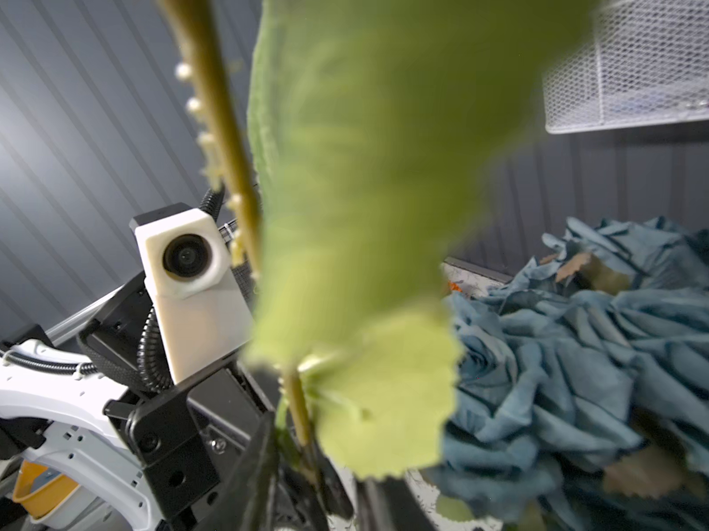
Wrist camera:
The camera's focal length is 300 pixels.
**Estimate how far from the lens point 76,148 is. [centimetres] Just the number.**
48.7

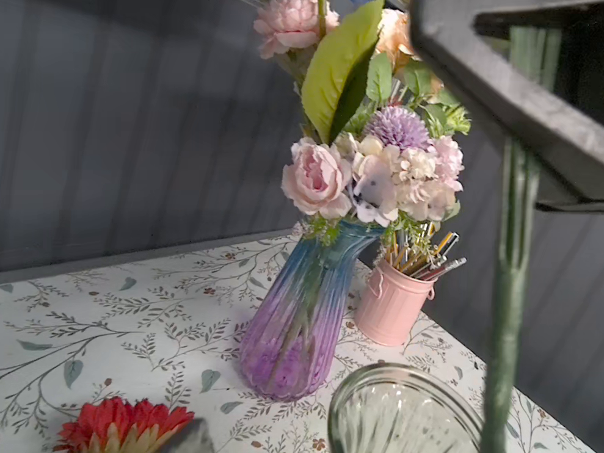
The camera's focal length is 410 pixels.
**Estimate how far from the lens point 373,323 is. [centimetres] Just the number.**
61.3

